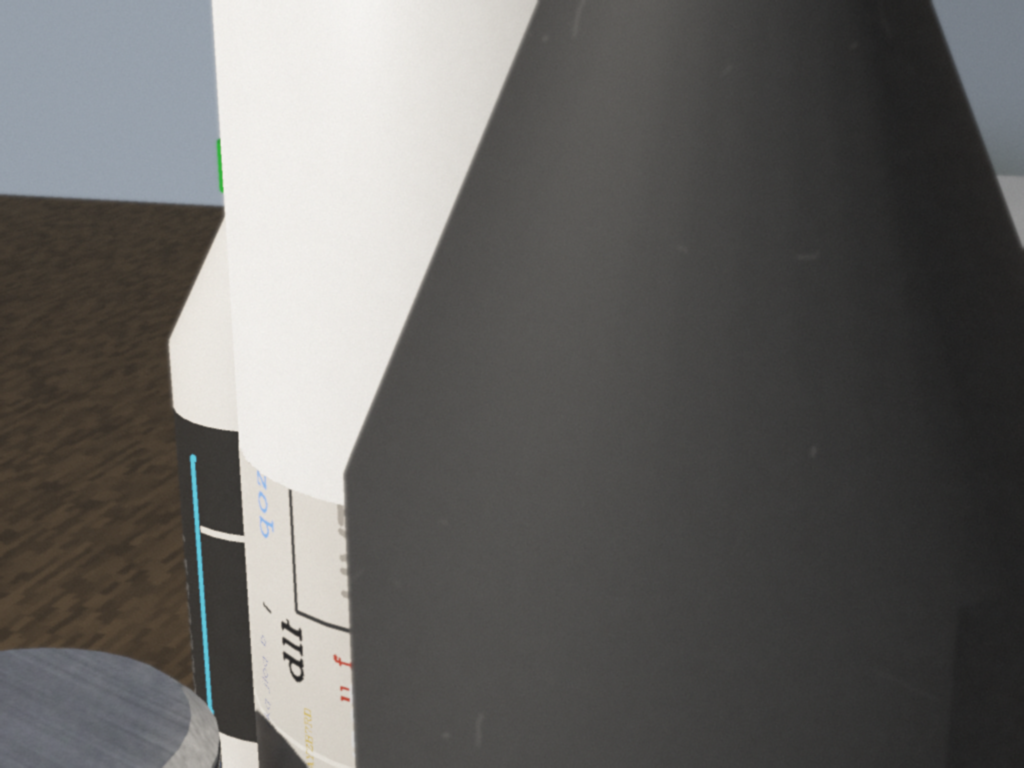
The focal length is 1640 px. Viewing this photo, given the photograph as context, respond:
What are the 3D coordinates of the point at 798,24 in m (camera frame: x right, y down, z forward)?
(0.024, -0.030, 0.136)

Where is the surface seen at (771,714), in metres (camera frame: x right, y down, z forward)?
(0.021, 0.027, 0.133)

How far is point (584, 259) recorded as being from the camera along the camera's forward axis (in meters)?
0.14

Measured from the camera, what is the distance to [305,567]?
0.25m

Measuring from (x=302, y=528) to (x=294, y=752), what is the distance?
1.60 inches

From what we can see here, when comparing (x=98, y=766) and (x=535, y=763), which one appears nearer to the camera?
(x=535, y=763)

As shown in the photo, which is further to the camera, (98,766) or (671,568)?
(98,766)

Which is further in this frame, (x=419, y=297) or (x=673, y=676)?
(x=419, y=297)

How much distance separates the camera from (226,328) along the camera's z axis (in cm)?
42.7

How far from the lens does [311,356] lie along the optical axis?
0.24 metres

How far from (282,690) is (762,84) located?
0.522 ft

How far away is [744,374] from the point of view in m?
0.13

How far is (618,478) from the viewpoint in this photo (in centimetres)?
13.4

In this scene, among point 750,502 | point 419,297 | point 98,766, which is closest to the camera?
point 750,502

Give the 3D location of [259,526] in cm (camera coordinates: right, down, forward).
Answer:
(-4.0, 2.3, 26.1)

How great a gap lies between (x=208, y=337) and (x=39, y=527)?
242.2 cm

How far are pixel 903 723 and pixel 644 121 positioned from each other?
0.178ft

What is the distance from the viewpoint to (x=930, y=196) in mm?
139

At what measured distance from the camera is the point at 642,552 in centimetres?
13.2

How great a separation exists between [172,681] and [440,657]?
5.04 inches

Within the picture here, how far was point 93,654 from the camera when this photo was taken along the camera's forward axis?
27.0cm

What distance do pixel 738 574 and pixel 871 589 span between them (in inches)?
0.42

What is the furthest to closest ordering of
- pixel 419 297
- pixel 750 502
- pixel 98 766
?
1. pixel 98 766
2. pixel 419 297
3. pixel 750 502
